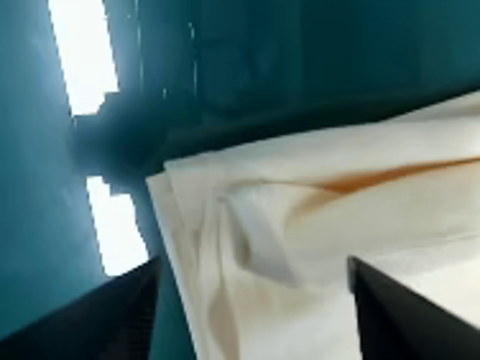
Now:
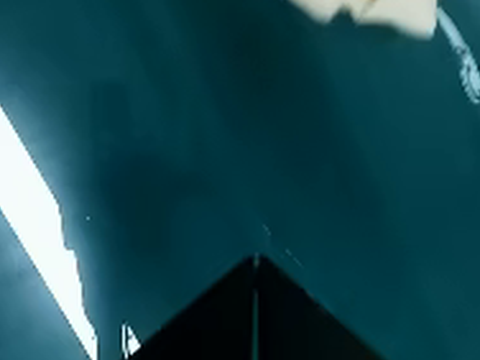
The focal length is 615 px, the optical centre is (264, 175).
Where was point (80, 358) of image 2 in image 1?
out of view
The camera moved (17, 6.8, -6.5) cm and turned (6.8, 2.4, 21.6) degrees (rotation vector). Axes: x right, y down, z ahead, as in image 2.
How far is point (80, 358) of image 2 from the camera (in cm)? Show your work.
In image 1: out of view, so can't triangulate
Depth by eye ≈ 32.7 cm
